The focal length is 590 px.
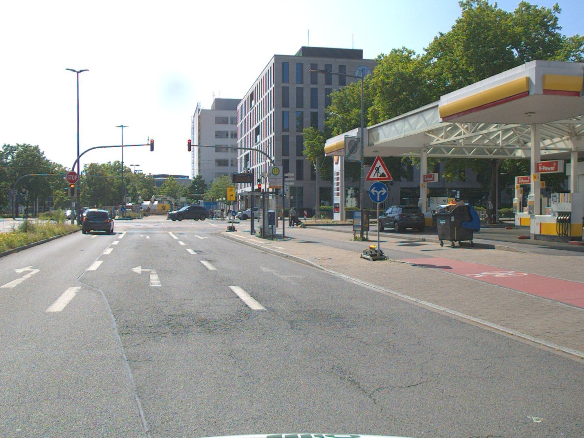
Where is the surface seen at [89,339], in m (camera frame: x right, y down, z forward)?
(-2.39, 1.37, 6.95)

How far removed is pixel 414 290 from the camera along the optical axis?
11.9 meters

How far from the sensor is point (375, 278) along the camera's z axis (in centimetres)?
1392

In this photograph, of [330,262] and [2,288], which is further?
[330,262]

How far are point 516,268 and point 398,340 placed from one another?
8.36m

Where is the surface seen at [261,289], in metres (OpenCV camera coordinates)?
(-0.62, 1.35, 11.79)

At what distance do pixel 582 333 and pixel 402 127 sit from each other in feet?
80.7

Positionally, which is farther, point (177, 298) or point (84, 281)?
point (84, 281)

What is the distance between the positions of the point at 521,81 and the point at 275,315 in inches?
585

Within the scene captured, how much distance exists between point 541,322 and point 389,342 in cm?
271

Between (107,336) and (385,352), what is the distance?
336cm

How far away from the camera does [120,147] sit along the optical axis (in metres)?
44.8

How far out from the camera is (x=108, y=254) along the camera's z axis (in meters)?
20.8

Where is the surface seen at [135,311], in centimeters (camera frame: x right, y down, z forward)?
(-239, 135, 896)

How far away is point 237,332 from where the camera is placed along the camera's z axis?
7.55m

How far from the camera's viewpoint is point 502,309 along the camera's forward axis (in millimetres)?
9589

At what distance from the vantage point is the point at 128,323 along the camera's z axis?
8018 mm

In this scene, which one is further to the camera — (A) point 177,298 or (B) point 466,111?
(B) point 466,111

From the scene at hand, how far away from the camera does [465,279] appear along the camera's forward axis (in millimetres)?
13002

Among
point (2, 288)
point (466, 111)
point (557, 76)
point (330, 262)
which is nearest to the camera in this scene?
point (2, 288)

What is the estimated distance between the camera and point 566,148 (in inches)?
1564

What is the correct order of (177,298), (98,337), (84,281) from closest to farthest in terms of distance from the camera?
(98,337) < (177,298) < (84,281)

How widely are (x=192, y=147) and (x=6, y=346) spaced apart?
39579 millimetres
